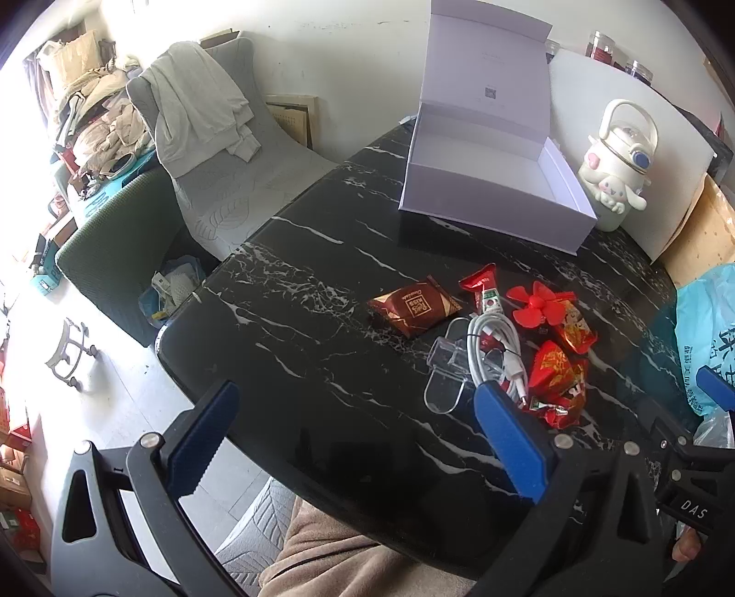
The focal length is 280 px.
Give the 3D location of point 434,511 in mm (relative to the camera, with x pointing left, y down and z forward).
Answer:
(-51, 145, 142)

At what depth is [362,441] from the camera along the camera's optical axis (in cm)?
17.2

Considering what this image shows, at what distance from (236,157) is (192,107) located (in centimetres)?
22.9

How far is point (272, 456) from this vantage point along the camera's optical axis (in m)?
0.166

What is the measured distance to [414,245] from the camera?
0.870 feet

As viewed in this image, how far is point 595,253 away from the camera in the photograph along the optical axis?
268 millimetres

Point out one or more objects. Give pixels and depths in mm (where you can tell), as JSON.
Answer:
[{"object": "coiled white charging cable", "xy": [494, 353]}, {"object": "clear plastic holder", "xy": [443, 372]}, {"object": "small red fan", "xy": [540, 305], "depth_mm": 193}, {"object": "brown chocolate packet", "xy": [413, 310], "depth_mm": 214}]

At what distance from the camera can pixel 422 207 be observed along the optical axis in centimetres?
28.4

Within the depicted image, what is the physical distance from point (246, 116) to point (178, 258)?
541 mm

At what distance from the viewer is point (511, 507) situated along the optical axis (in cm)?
13.6

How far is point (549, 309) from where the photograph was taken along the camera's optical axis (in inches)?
7.48

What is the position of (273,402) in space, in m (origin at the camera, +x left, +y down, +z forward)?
(0.061, 0.077, 0.186)

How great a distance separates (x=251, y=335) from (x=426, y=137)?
15.22 inches

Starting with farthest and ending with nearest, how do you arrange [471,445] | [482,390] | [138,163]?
[138,163]
[471,445]
[482,390]

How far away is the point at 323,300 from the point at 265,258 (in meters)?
0.076

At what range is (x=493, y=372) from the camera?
0.178m

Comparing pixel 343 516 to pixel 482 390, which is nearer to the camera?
pixel 482 390

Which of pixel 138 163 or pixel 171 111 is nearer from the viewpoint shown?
pixel 171 111
